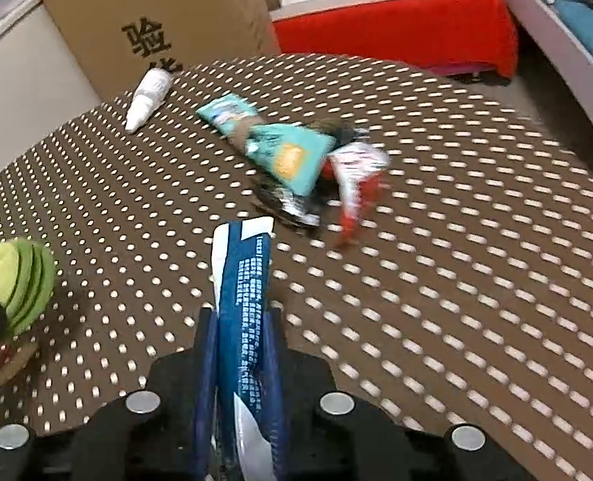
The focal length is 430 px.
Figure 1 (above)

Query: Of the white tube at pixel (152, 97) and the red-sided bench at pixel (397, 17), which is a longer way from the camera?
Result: the red-sided bench
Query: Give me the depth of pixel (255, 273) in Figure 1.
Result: 13.2 centimetres
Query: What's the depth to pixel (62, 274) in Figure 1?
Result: 24.2 centimetres
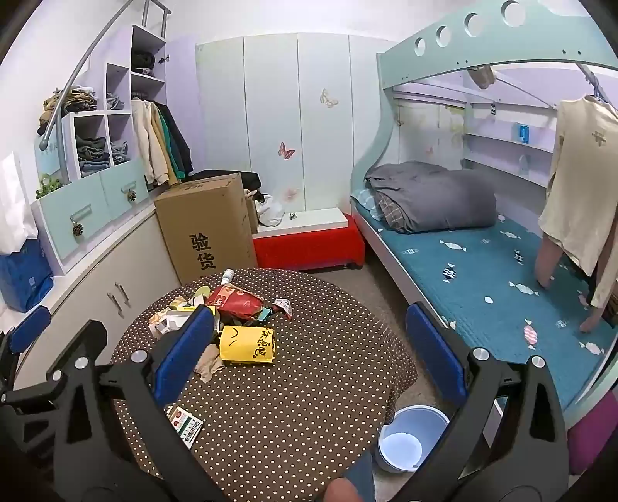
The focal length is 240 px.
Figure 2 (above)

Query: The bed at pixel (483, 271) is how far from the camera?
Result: 94.9 centimetres
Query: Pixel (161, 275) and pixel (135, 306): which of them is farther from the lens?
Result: pixel (161, 275)
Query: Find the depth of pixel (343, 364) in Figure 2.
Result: 35.4 centimetres
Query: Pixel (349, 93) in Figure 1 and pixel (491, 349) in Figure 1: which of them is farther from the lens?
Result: pixel (349, 93) in Figure 1
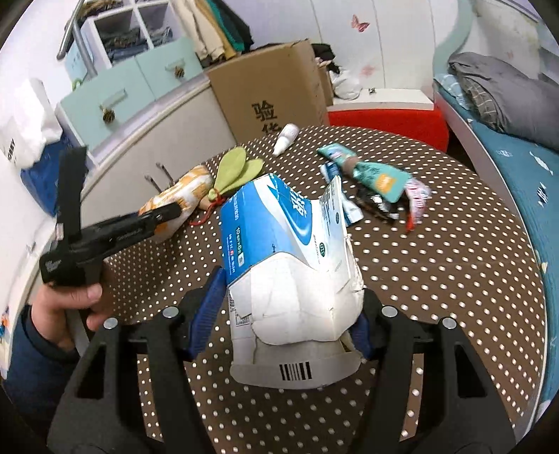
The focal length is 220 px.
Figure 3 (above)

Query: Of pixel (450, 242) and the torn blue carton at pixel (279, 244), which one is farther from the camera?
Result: pixel (450, 242)
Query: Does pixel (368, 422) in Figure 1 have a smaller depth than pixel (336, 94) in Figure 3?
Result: yep
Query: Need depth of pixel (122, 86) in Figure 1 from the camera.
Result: 101.8 centimetres
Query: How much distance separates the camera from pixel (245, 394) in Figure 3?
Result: 12.7 centimetres
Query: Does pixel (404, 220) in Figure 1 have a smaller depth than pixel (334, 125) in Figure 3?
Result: yep
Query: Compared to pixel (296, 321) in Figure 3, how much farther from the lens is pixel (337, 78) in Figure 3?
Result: 99.5 centimetres
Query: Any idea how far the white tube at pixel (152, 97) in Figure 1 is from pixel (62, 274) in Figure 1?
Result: 16.6 centimetres
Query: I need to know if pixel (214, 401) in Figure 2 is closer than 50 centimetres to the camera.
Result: yep
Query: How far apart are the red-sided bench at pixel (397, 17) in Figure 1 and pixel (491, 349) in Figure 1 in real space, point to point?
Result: 125.9 centimetres
